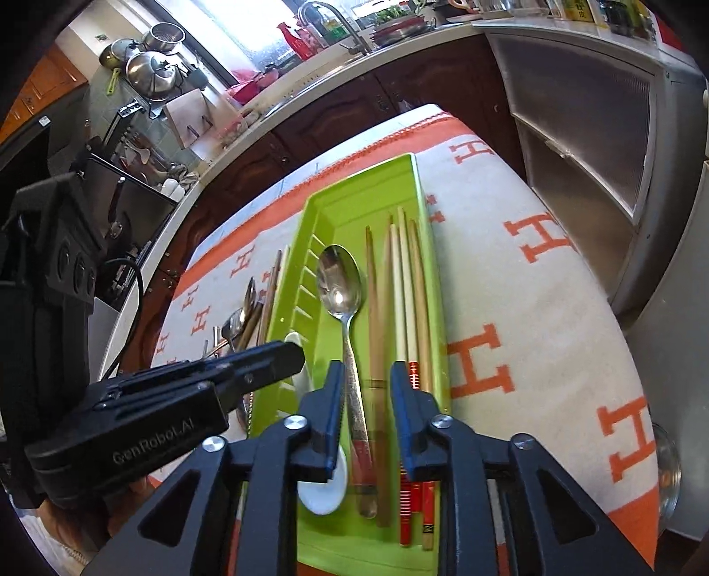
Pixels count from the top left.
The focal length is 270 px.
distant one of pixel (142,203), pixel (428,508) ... pixel (142,203)
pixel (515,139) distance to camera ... 736 mm
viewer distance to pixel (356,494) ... 136 mm
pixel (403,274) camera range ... 205 mm
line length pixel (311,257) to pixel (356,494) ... 194 mm
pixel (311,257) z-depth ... 240 mm
